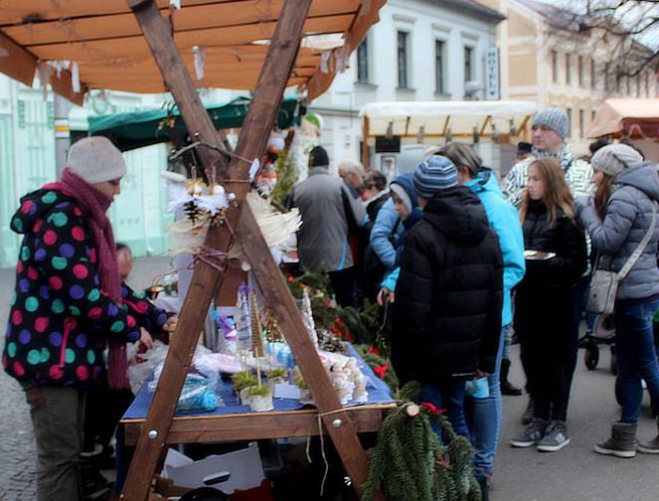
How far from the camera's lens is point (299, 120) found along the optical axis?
776 cm

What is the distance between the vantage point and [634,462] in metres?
5.15

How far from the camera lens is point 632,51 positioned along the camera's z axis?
28.0 m

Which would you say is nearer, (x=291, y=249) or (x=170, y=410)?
(x=170, y=410)

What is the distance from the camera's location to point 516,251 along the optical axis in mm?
4347

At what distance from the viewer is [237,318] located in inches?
156

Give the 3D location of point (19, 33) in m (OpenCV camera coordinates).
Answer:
(-1.64, -1.15, 4.52)

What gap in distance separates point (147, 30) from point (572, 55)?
44876mm

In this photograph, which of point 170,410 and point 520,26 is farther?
point 520,26

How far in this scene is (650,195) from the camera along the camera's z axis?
16.7 ft

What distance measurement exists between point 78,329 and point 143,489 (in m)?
0.72

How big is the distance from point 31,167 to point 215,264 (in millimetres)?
14809

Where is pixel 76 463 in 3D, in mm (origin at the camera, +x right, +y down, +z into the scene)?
(-1038, 873, 3546)

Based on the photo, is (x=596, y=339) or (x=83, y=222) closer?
(x=83, y=222)

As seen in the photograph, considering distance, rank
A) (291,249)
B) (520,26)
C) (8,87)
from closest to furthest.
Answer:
1. (291,249)
2. (8,87)
3. (520,26)

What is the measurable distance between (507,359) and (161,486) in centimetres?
336

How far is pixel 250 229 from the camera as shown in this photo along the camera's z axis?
3189 millimetres

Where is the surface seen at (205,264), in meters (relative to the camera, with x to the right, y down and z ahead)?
(-0.45, 0.05, 3.17)

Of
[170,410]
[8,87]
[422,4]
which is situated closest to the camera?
[170,410]

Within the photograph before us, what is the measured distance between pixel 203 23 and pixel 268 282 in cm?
215

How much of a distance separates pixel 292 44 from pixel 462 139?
12.8 meters

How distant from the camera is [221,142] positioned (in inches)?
125

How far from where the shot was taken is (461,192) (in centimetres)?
399
